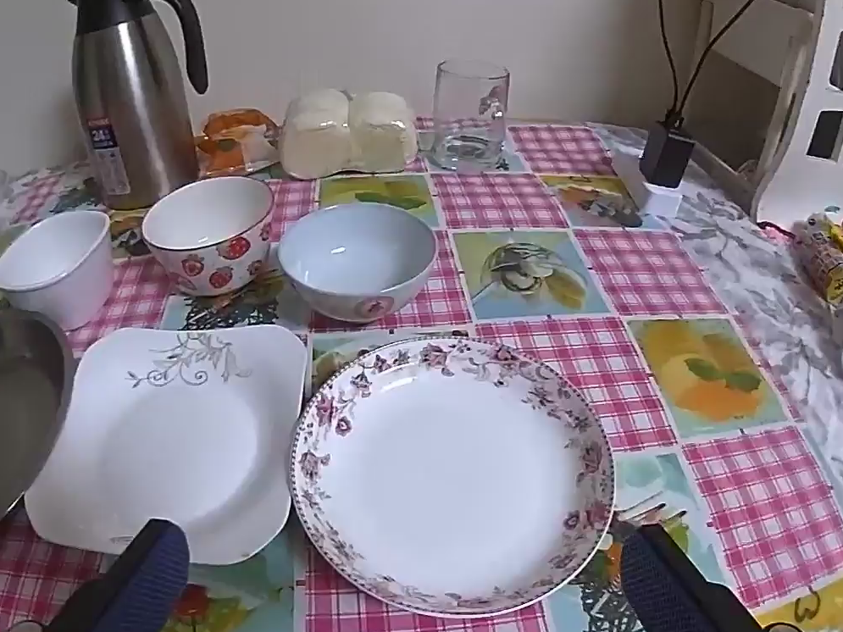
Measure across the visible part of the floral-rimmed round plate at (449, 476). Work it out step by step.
True span ≈ 17.8 cm
Edges: (290, 461), (612, 493)
Span in the image = √((612 − 290)² + (493 − 461)²) = 324 px
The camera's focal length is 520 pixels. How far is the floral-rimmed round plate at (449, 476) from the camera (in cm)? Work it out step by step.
Depth = focal length × true span / span in the image = 520 × 17.8 / 324 = 28.6 cm
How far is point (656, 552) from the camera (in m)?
0.090
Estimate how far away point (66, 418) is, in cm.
29.4
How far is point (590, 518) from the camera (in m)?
0.263
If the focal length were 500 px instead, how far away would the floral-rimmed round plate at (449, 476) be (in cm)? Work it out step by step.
Depth = focal length × true span / span in the image = 500 × 17.8 / 324 = 27.5 cm
